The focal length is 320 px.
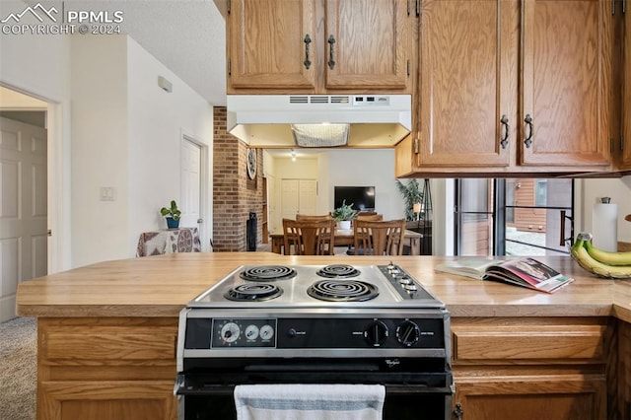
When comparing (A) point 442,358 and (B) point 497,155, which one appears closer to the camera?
(A) point 442,358

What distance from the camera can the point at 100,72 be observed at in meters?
2.72

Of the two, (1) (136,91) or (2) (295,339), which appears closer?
(2) (295,339)

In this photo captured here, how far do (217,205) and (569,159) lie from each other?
14.2ft

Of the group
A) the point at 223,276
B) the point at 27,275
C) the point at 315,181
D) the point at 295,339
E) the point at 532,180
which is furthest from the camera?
the point at 315,181

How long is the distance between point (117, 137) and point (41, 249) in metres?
1.52

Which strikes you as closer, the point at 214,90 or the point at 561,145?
the point at 561,145

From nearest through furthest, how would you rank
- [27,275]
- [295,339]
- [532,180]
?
[295,339] → [532,180] → [27,275]

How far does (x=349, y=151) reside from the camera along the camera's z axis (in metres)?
7.37

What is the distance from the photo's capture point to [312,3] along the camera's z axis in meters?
1.33

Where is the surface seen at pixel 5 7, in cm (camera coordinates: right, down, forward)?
(-216, -141, 223)

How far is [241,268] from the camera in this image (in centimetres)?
139

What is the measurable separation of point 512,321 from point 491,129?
2.60ft

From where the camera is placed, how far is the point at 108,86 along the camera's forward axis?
2.71 meters

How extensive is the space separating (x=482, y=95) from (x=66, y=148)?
3091 mm

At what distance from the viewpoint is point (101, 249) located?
275cm

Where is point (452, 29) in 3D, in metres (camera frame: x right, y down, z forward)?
(0.57, -0.75, 1.33)

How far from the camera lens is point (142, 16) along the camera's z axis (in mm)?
2508

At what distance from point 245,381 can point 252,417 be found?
87 mm

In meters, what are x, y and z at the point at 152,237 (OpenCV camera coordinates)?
(-1.52, 0.25, 2.99)

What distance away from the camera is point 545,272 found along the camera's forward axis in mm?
1166

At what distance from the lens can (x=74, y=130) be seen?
2723 millimetres

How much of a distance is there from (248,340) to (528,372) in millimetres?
821
